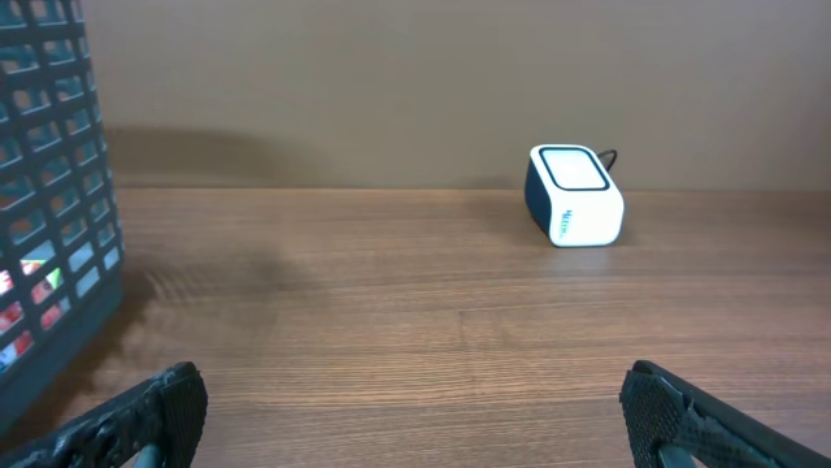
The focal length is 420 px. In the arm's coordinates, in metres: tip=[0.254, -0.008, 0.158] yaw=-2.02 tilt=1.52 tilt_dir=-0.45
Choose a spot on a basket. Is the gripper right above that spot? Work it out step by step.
Basket: pixel (61, 245)
Spot straight below the gripper: below the image
Error right in the image: about -0.244 m
Error up in the image: about 0.183 m
Image right, in the arm's axes = (cos(yaw), sin(yaw)) = (cos(-2.02), sin(-2.02)) = (-0.434, -0.901)
Image up, in the arm's axes = (-sin(yaw), cos(yaw)) = (0.901, -0.434)
Move = error right * image right + error up * image up = -0.244 * (-0.434, -0.901) + 0.183 * (0.901, -0.434) = (0.271, 0.140) m
New position = tip + move = (0.254, -0.008) + (0.271, 0.140) = (0.525, 0.132) m
Distance to move = sqrt(0.271^2 + 0.140^2) = 0.305 m
Lined up (within 0.02 m)? 0.305 >= 0.02, so no
